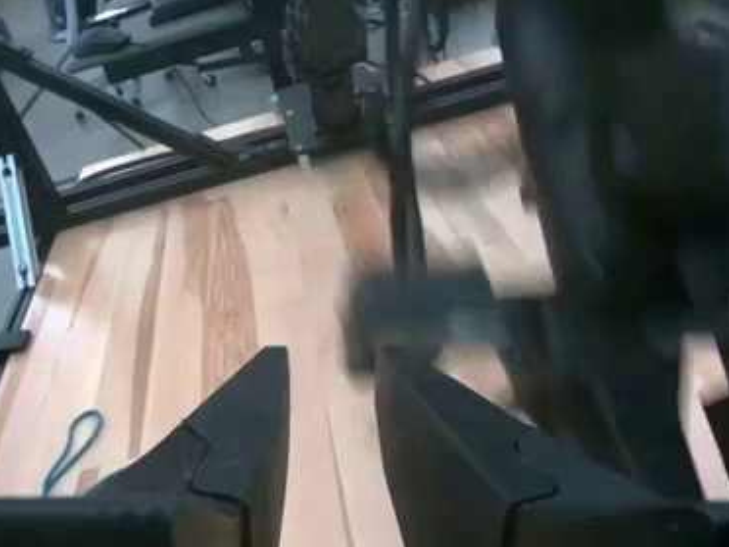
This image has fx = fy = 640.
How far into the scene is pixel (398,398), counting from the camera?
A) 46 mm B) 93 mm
B
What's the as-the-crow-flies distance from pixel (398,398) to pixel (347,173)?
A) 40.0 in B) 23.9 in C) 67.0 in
B
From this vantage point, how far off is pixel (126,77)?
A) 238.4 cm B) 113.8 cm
B
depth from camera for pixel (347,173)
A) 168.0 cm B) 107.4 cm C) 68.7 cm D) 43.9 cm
C
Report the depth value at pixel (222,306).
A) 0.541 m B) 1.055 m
A
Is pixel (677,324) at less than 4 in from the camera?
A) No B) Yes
A
